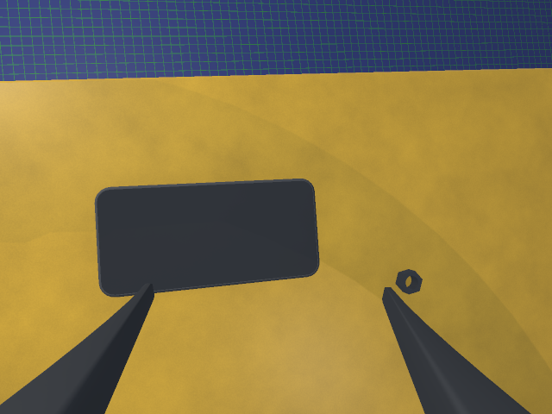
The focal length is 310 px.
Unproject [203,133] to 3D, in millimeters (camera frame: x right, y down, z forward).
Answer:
(-52, -52, 223)

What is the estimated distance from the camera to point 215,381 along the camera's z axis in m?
0.218

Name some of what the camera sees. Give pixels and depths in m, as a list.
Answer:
- phone (204, 235): 0.212 m
- nut (414, 283): 0.244 m

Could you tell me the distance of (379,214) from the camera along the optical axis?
246 millimetres

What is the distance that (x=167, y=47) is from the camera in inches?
40.93

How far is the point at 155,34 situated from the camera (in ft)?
3.393

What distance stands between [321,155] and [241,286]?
113mm

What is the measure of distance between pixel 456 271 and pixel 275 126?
0.613ft

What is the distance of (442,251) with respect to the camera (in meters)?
0.255

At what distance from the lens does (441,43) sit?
123.4 cm

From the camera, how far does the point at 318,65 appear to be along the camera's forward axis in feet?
3.726

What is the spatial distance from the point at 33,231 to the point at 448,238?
0.985 feet

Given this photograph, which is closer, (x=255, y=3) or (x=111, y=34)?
(x=111, y=34)

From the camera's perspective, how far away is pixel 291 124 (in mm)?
235

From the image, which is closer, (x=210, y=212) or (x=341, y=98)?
(x=210, y=212)

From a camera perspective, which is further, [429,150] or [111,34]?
[111,34]

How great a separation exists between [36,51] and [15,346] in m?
1.114

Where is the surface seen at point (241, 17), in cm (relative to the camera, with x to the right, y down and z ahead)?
(-12.1, -65.5, 108.9)
